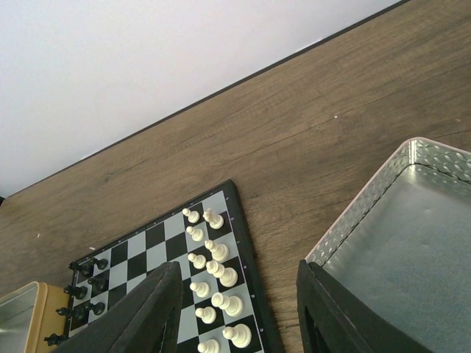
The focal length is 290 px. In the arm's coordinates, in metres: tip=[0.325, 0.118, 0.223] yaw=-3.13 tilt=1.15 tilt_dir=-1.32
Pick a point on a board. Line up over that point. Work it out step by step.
Board: pixel (160, 242)
Where the gripper would land: (350, 350)
Gap right in the picture: about -0.211 m
Gap up in the picture: about 0.131 m
Picture right, in the arm's axes = (cos(yaw), sin(yaw)) = (cos(-3.13), sin(-3.13)) = (-1.000, -0.012)
Picture up, in the arm's axes = (-sin(yaw), cos(yaw)) = (0.012, -1.000)
Move = gap right * picture right + gap up * picture up = -0.211 * (-1.000, -0.012) + 0.131 * (0.012, -1.000) = (0.213, -0.128) m
New position = tip + move = (0.325, 0.118) + (0.213, -0.128) = (0.538, -0.010) m
Length of the move = sqrt(0.213^2 + (-0.128)^2) = 0.249 m
Lined up to begin with (within 0.02 m)? 0.249 >= 0.02, so no
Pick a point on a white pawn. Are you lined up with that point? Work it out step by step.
White pawn: pixel (219, 251)
Where the gripper would land: (350, 350)
Gap right in the picture: about -0.114 m
Gap up in the picture: about 0.096 m
Picture right, in the arm's axes = (cos(yaw), sin(yaw)) = (cos(-3.13), sin(-3.13)) = (-1.000, -0.012)
Picture up, in the arm's axes = (-sin(yaw), cos(yaw)) = (0.012, -1.000)
Move = gap right * picture right + gap up * picture up = -0.114 * (-1.000, -0.012) + 0.096 * (0.012, -1.000) = (0.115, -0.095) m
New position = tip + move = (0.325, 0.118) + (0.115, -0.095) = (0.440, 0.023) m
Length of the move = sqrt(0.115^2 + (-0.095)^2) = 0.149 m
Lined up (within 0.02 m)? 0.149 >= 0.02, so no
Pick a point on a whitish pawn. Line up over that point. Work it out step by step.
Whitish pawn: pixel (207, 314)
Where the gripper would land: (350, 350)
Gap right in the picture: about -0.129 m
Gap up in the picture: about 0.034 m
Picture right, in the arm's axes = (cos(yaw), sin(yaw)) = (cos(-3.13), sin(-3.13)) = (-1.000, -0.012)
Picture up, in the arm's axes = (-sin(yaw), cos(yaw)) = (0.012, -1.000)
Move = gap right * picture right + gap up * picture up = -0.129 * (-1.000, -0.012) + 0.034 * (0.012, -1.000) = (0.129, -0.032) m
New position = tip + move = (0.325, 0.118) + (0.129, -0.032) = (0.454, 0.086) m
Length of the move = sqrt(0.129^2 + (-0.032)^2) = 0.133 m
Lined up to begin with (within 0.02 m)? 0.133 >= 0.02, so no
